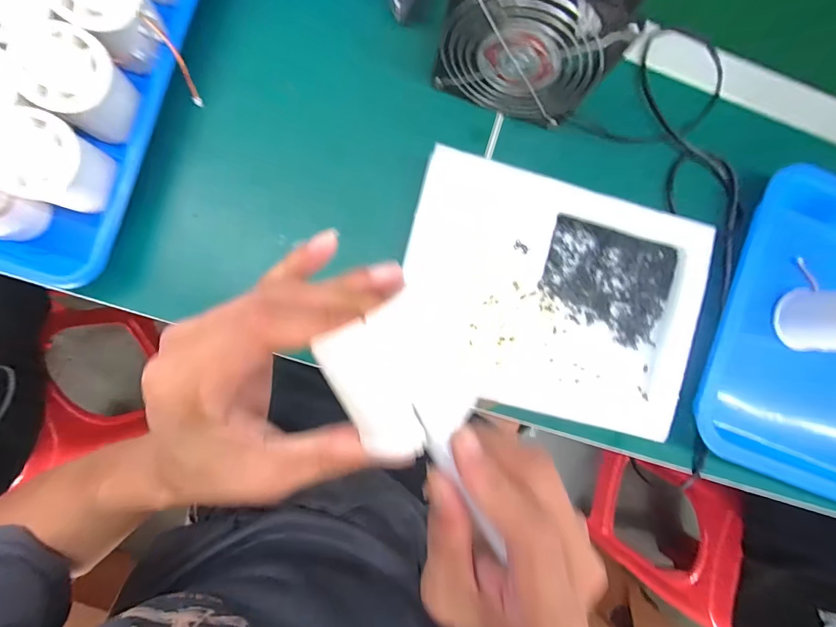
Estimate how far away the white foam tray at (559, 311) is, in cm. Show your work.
Edges: (403, 257), (695, 333)
Physical span ≈ 25.0 cm
Span in the image = √((695 − 403)² + (333 − 257)²) = 302 px
Focal length ≈ 370 px
Depth = focal length × physical span ÷ span in the image = 370 × 25.0 ÷ 302 = 30.6 cm
